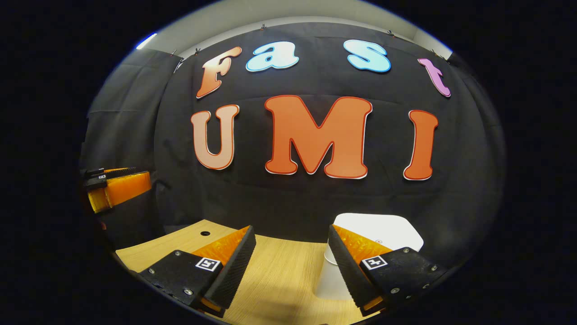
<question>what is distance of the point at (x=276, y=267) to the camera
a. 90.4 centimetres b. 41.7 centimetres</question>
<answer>b</answer>
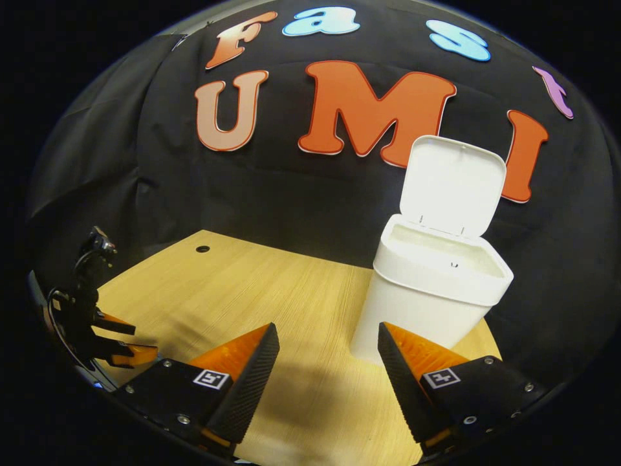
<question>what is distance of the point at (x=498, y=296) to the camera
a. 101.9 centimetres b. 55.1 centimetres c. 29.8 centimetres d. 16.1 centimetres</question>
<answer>d</answer>
